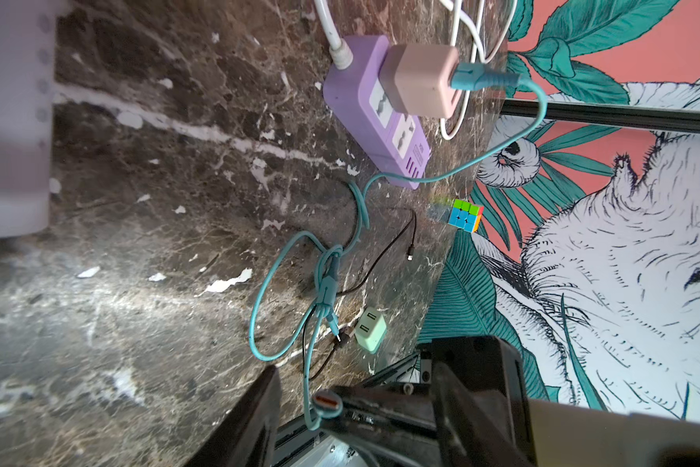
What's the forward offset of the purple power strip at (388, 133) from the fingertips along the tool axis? Roughly 16.3 cm
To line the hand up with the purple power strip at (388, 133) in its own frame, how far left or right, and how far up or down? Right: 2.8 cm; up: 5.6 cm
